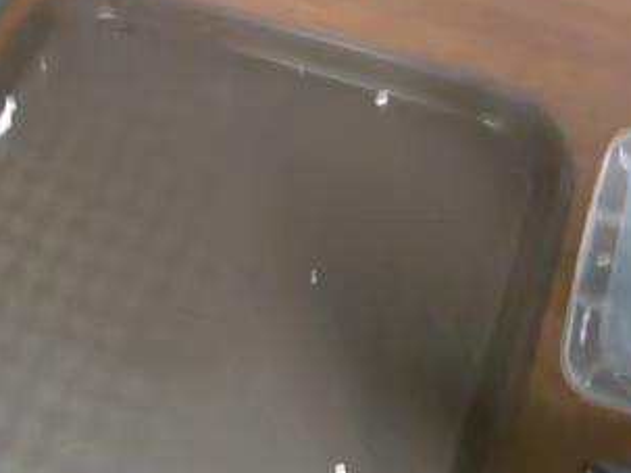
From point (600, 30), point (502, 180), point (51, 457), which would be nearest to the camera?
point (51, 457)

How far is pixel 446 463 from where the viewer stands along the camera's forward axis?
28.3 centimetres

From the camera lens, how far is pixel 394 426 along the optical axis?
28.9 cm

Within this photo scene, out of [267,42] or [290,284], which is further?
[267,42]

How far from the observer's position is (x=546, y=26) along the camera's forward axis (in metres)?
0.396

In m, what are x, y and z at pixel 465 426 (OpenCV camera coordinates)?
(0.062, 0.080, 0.291)

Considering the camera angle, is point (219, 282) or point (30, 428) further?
point (219, 282)

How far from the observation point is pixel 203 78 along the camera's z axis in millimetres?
367

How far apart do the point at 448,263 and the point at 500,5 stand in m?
0.166

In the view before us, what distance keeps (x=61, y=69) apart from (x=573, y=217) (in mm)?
276

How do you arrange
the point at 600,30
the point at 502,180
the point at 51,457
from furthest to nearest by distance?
1. the point at 600,30
2. the point at 502,180
3. the point at 51,457

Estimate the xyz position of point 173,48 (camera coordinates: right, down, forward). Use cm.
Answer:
(-8.0, -10.4, 37.5)

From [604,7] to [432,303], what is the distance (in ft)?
0.681

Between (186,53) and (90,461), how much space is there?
0.223m

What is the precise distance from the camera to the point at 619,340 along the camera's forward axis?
31.2cm

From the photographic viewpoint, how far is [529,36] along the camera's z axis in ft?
1.287

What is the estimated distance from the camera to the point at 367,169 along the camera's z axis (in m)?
0.346

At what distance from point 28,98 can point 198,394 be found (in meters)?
0.191

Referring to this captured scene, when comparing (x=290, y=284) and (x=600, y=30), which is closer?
(x=290, y=284)

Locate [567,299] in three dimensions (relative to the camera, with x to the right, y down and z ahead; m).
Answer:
(0.112, 0.029, 0.321)

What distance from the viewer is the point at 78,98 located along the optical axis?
0.357 m

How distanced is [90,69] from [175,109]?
0.057 metres

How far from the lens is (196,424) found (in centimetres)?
28.3
